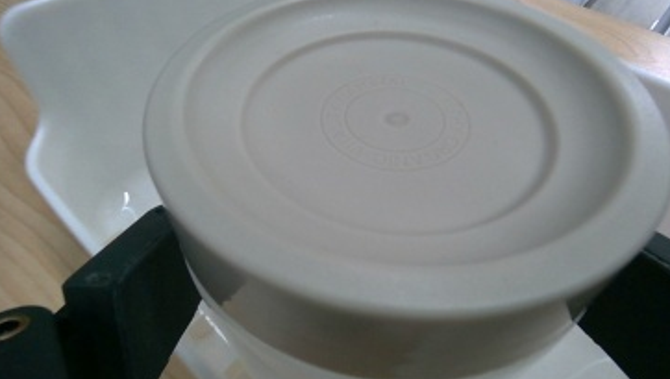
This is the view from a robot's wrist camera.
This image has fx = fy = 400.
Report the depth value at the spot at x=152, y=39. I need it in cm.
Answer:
Roughly 17.2 cm
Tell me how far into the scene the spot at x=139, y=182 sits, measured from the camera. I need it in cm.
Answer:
Roughly 19.6 cm
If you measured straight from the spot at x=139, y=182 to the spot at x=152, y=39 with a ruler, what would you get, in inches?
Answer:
Roughly 2.6 in
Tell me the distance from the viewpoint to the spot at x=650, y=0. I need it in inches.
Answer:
Roughly 70.6 in
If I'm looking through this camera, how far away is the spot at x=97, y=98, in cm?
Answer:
Roughly 16.5 cm
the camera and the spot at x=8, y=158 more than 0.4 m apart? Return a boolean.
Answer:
False
